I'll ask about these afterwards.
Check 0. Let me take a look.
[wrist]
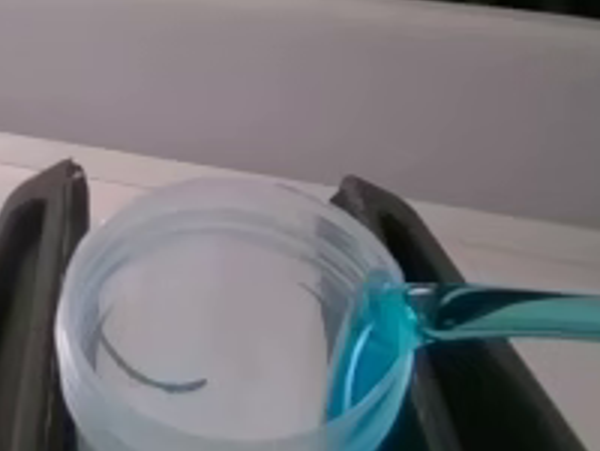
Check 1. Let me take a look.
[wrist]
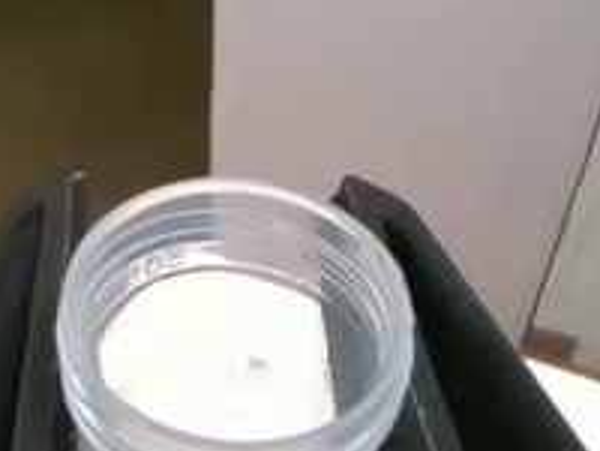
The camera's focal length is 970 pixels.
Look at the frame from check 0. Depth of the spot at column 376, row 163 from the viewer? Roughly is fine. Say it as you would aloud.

one hundred six centimetres

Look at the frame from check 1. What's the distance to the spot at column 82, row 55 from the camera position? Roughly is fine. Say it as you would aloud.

one hundred eighty-two centimetres

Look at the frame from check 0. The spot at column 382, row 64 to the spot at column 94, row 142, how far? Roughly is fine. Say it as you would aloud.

thirty-four centimetres

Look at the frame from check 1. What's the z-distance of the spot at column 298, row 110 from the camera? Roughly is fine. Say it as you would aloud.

one hundred four centimetres

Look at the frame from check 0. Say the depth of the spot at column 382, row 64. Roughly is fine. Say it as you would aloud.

one hundred two centimetres

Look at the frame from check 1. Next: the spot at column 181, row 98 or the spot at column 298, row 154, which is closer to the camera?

the spot at column 298, row 154

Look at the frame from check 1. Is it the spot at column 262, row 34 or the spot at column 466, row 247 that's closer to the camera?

the spot at column 262, row 34

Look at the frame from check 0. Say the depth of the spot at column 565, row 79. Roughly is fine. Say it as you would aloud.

one hundred centimetres

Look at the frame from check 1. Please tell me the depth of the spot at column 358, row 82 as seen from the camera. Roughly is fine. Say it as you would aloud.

one hundred two centimetres

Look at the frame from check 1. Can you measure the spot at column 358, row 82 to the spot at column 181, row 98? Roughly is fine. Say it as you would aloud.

seventy-seven centimetres

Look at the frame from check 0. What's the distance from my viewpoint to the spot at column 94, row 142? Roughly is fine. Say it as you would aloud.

one hundred eleven centimetres

